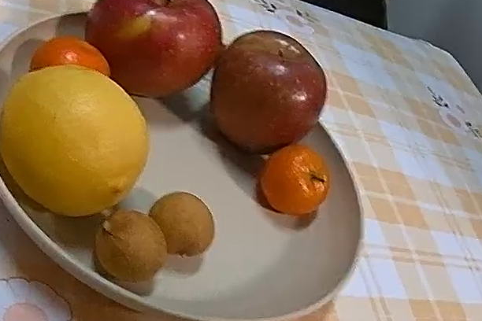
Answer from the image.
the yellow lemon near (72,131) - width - 2.3 in
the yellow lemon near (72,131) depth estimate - 8.3 in
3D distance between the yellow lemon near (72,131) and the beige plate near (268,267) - 4.6 in
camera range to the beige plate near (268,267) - 10.9 in
